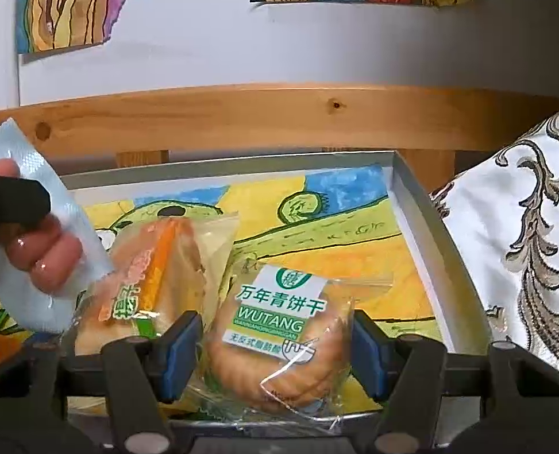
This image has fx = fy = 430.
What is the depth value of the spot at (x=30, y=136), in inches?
14.7 in

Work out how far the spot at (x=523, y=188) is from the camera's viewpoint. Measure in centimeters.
23.9 cm

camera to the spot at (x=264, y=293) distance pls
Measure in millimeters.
135 mm

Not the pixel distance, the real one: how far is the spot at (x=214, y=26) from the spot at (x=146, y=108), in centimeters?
11.8 cm

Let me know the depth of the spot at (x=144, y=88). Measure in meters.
0.422 m

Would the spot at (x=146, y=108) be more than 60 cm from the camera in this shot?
no

